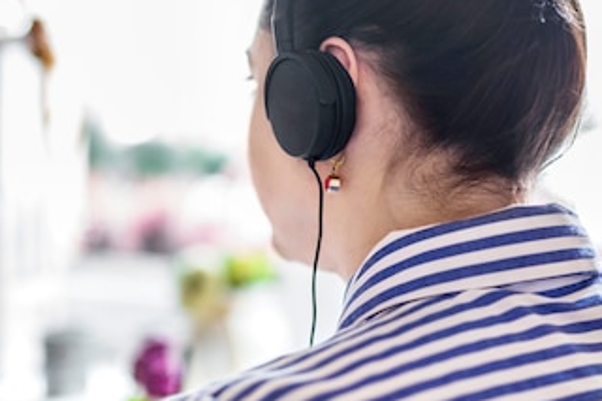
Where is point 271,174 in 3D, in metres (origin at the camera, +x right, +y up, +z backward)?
(-0.02, 0.02, -0.89)

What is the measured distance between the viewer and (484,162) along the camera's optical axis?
2.43 ft

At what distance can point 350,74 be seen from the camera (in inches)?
29.2

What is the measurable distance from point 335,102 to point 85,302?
1.48 metres

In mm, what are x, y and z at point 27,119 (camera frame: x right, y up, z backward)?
(-479, 142, -1878)

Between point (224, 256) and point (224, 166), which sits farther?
point (224, 166)

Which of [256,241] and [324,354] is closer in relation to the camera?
[324,354]

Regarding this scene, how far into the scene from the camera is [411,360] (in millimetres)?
624

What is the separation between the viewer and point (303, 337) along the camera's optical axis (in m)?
1.66

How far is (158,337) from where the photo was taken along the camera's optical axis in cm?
148

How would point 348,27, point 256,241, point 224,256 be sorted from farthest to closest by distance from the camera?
point 256,241
point 224,256
point 348,27

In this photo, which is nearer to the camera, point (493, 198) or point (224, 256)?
point (493, 198)

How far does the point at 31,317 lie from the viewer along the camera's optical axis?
193 cm

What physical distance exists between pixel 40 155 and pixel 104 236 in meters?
0.36

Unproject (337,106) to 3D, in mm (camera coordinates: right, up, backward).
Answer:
(25, 63, -737)

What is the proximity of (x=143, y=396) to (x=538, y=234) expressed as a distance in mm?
860

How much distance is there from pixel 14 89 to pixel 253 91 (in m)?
1.03

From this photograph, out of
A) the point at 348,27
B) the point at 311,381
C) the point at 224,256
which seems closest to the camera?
the point at 311,381

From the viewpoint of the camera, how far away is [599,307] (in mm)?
731

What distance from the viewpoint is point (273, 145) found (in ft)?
2.87

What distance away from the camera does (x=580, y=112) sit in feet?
2.62

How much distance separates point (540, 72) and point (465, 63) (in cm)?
7

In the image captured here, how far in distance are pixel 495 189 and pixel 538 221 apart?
4 cm
